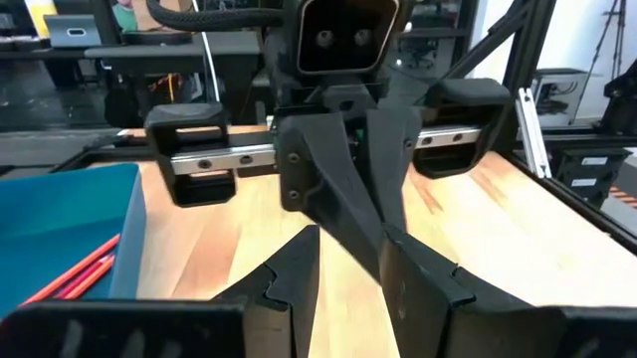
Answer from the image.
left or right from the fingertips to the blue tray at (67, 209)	left
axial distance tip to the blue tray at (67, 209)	10 in
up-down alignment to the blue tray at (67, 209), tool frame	4 in down
